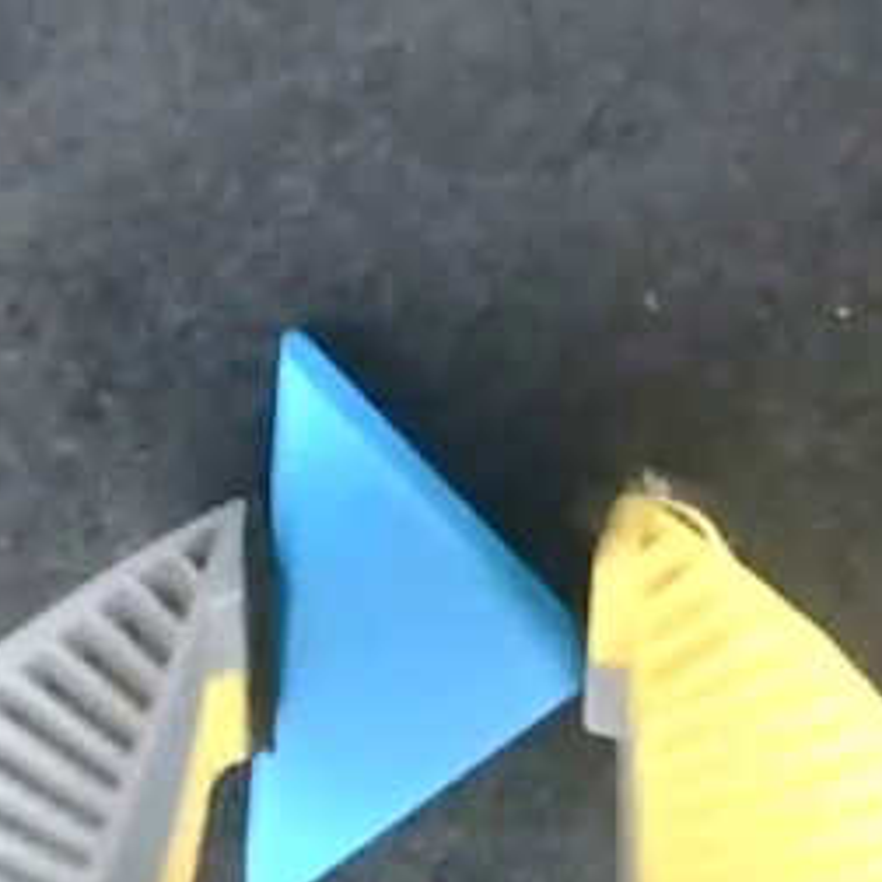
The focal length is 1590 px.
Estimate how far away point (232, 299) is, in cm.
10.8
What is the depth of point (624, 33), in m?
0.102
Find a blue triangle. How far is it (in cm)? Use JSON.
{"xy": [386, 621], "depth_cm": 11.0}
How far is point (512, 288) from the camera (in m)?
0.110
